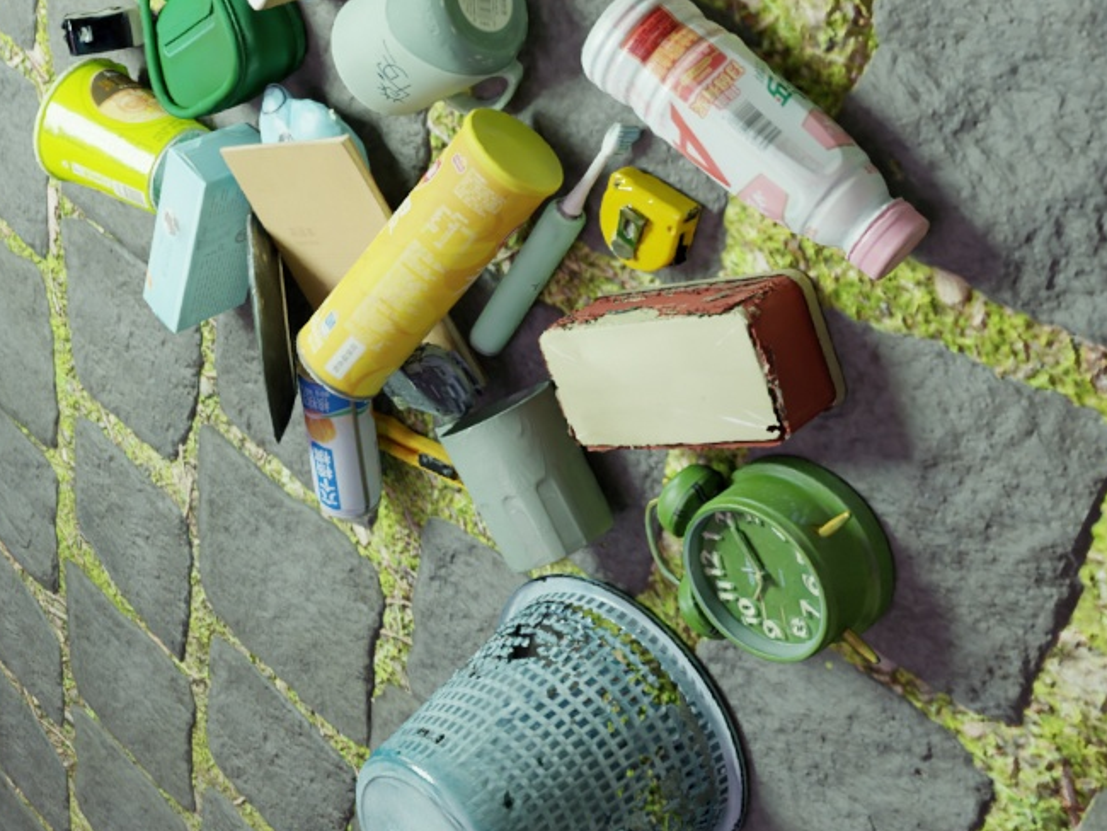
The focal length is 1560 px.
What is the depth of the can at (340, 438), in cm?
119.5
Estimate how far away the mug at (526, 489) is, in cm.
106.1
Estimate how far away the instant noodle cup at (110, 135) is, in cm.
127.8
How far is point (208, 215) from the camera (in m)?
1.23
